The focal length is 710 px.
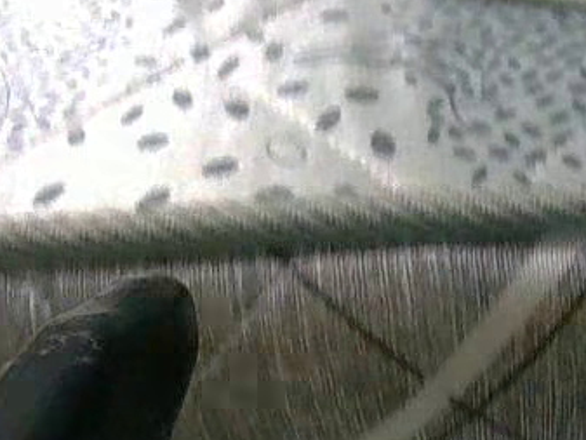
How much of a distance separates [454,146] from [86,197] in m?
0.089

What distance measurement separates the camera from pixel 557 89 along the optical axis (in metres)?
0.173

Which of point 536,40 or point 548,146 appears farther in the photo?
point 536,40

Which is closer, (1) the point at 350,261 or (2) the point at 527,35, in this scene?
(1) the point at 350,261

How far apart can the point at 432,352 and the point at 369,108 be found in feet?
0.213

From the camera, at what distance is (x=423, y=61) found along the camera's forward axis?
193mm

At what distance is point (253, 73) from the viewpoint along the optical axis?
8.02 inches

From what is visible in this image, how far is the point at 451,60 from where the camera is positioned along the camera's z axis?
19.0 centimetres

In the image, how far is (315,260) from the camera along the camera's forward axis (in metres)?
0.154

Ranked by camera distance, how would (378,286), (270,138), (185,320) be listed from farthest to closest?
(270,138) > (378,286) > (185,320)

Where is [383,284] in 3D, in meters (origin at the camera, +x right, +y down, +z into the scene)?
(0.020, 0.014, 0.152)

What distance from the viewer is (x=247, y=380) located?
0.536 ft

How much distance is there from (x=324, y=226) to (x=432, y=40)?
7.6 centimetres

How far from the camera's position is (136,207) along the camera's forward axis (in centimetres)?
17.0

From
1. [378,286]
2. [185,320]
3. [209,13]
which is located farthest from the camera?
[209,13]

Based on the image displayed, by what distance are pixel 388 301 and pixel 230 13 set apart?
0.122 meters

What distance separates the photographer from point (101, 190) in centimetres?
17.8

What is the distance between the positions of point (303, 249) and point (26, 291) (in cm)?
6.5

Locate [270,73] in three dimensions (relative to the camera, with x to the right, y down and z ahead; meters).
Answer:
(-0.006, -0.040, 0.201)

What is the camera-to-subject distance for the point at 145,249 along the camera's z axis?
0.162 metres

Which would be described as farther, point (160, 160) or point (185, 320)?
point (160, 160)

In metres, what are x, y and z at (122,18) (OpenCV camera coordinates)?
(-0.055, -0.065, 0.243)

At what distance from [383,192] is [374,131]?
0.022 m
